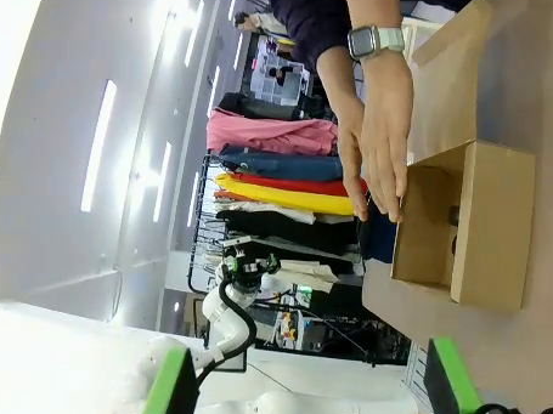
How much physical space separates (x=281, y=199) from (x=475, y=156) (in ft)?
5.445

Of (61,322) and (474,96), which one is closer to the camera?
(474,96)

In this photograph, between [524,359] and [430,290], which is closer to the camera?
[524,359]

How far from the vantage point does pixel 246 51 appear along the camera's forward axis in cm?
605.1

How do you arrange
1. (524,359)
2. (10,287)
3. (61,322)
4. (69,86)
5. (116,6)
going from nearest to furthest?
(524,359)
(61,322)
(10,287)
(69,86)
(116,6)

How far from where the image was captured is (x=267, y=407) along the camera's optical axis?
880mm

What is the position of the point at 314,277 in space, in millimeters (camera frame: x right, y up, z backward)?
(181, -341, -2110)

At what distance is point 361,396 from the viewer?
1.176m

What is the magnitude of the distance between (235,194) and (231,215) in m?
0.104

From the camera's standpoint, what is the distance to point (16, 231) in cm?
234.3

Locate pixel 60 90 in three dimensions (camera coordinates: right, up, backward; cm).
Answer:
(-144.8, 78.3, -263.6)

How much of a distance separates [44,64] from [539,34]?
2.686 metres

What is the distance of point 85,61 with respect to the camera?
9.595 feet

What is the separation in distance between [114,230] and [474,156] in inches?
161.37

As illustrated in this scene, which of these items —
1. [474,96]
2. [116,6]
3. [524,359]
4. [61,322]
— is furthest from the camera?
[116,6]

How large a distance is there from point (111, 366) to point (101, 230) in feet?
7.523

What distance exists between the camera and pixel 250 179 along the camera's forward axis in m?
2.151

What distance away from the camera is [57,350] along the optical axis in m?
1.762

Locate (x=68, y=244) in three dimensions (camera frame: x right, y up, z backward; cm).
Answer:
(-159.8, -27.5, -312.3)

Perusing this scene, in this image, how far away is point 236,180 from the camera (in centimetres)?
214.6

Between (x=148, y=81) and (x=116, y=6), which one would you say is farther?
(x=148, y=81)

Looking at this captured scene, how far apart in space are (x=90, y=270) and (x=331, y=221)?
2.449 meters

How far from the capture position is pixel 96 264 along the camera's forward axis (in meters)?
3.729
